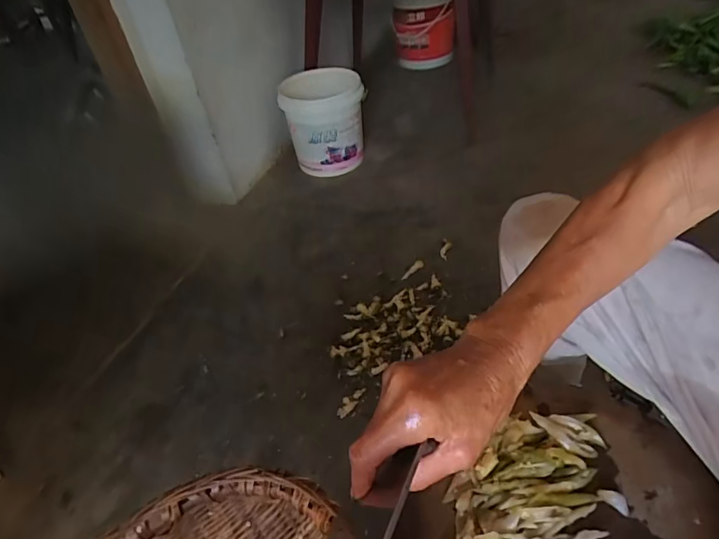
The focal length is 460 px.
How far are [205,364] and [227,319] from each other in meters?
0.120

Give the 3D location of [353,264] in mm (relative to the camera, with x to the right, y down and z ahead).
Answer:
(-16, -12, 1185)

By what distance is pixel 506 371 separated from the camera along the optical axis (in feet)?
0.995

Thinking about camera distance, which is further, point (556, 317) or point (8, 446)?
point (8, 446)

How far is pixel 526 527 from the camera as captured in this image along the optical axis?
1.450 feet

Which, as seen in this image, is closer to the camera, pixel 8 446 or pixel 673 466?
pixel 673 466

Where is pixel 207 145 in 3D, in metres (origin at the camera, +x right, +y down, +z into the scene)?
(-0.398, -0.326, 1.216)

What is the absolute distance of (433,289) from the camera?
1.096 m

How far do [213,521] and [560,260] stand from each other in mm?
356

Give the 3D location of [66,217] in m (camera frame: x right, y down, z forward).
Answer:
(-1.002, -0.179, 1.585)

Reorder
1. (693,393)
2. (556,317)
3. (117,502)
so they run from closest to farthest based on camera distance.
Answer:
1. (556,317)
2. (693,393)
3. (117,502)

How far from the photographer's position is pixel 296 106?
129.0cm

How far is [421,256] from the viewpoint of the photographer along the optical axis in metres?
1.213

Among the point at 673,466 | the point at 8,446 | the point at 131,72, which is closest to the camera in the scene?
the point at 673,466

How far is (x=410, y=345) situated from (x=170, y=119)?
0.850m

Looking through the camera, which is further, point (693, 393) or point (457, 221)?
point (457, 221)

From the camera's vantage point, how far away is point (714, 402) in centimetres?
40.8

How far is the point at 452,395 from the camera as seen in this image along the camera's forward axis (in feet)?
0.927

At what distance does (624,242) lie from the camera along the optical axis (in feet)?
1.113

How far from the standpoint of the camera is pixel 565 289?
1.067 feet

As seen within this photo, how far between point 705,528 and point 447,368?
351mm

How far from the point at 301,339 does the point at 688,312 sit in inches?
28.53

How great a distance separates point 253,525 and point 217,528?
0.098 ft
